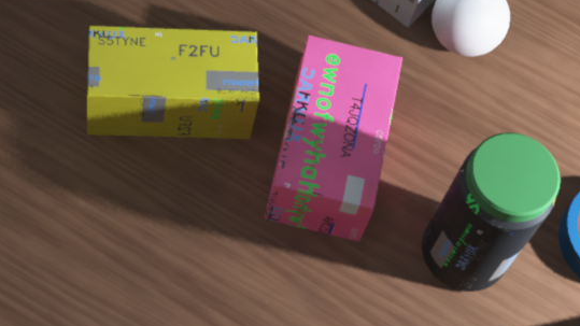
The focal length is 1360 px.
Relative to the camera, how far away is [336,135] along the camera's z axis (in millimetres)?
1076

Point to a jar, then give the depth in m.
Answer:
(491,211), 0.977 m

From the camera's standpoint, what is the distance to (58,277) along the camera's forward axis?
1060mm

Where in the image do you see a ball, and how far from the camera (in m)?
(470, 17), 1.149 m

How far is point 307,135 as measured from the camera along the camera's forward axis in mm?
1072

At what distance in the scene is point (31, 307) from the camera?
1046mm

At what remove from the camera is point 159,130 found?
3.664ft

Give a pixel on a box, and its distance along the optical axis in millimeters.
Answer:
(171, 82), 1075 millimeters

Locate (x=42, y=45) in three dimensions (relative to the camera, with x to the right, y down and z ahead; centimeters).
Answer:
(-21.0, -9.9, 115.0)

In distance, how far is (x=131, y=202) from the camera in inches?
43.18

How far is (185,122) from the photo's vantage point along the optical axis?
3.627 ft

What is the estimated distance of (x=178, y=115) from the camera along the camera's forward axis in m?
1.095
